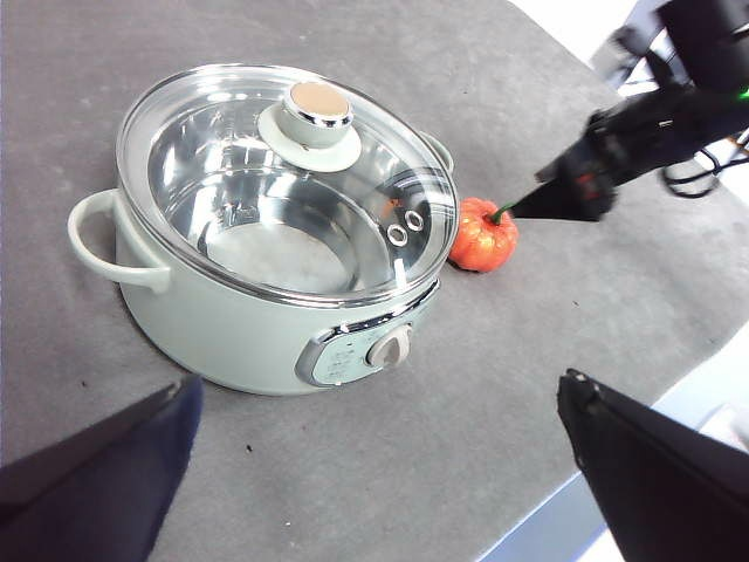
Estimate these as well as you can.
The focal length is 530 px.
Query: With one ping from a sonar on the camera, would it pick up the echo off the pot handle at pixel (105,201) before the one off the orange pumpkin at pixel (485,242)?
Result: Yes.
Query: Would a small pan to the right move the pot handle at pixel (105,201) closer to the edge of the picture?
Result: Yes.
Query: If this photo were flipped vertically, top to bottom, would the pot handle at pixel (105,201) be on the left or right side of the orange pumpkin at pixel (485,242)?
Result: Left.
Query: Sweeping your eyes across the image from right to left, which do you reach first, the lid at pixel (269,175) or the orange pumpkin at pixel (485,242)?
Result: The orange pumpkin.
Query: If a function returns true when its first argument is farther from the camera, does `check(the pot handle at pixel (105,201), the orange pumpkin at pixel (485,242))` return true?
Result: No.
